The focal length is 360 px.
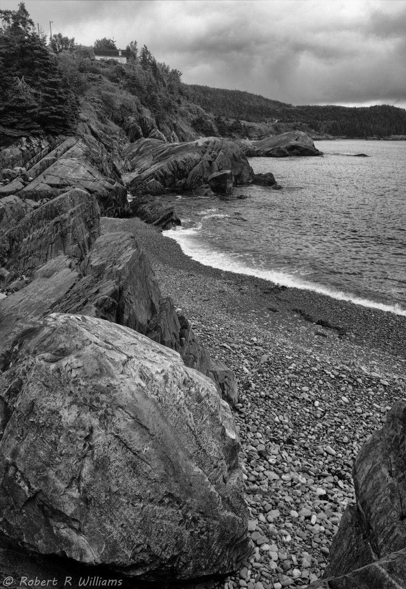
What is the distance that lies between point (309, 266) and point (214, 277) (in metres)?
7.99

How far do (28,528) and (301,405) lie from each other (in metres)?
8.98

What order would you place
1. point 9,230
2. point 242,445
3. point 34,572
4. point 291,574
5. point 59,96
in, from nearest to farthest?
point 34,572 < point 291,574 < point 242,445 < point 9,230 < point 59,96

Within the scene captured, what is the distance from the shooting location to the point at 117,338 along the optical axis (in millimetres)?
6785

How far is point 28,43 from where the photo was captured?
162 feet

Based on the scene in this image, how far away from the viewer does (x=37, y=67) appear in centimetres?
4931

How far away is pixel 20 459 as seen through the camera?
5504 millimetres

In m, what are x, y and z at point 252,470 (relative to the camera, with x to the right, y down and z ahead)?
(1.27, 4.58, 9.30)

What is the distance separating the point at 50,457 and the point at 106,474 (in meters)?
0.89

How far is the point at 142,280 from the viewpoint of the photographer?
12.2 meters

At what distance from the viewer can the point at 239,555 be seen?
6.79 metres

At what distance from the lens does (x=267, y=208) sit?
4931cm

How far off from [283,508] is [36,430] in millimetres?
5991

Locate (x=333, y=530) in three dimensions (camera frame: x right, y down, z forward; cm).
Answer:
(287, 518, 786)

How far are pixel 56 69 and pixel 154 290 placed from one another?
51784 mm

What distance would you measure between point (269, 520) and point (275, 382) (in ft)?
18.1

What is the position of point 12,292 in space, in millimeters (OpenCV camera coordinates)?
(-8032, -67, 15148)

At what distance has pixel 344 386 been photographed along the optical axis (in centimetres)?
1334

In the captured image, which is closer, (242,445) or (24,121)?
(242,445)

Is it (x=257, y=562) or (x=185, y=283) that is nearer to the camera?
(x=257, y=562)

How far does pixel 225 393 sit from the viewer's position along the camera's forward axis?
11273mm

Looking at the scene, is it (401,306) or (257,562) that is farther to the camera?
(401,306)

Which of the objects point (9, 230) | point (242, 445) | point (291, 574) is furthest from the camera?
point (9, 230)
